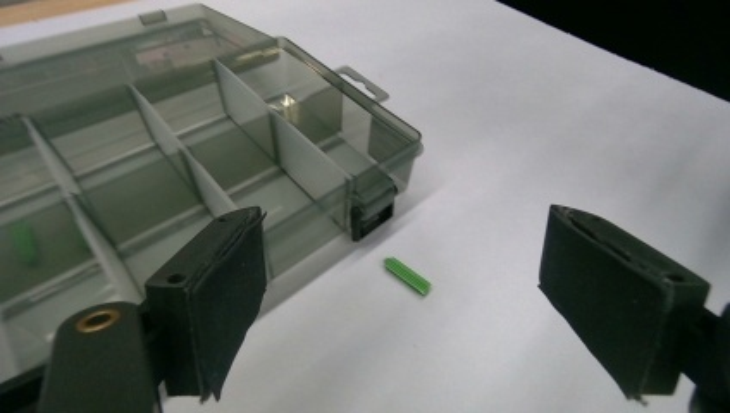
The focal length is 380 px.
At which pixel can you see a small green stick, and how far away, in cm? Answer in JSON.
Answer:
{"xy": [408, 276], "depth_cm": 18.1}

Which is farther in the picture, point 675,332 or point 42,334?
point 42,334

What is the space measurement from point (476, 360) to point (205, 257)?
0.437ft

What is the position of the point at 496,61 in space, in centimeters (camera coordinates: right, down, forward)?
(11.5, -12.8, 32.6)

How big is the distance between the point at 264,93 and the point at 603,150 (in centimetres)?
24.0

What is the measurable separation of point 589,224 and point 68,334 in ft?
0.327

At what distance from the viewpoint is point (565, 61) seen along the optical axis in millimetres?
336

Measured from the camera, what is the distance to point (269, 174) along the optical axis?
0.220 meters

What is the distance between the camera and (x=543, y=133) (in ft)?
0.878

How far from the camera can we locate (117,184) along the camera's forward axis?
0.523ft

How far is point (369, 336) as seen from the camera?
0.540 feet

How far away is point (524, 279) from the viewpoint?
19.0 centimetres

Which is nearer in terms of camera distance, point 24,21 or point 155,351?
point 155,351

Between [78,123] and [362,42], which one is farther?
[362,42]

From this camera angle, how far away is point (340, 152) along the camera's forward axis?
0.237 m

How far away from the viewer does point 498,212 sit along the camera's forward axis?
21.7cm

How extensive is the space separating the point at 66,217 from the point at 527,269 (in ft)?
0.700

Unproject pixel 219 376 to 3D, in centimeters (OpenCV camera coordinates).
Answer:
(-2.8, 3.3, 7.2)
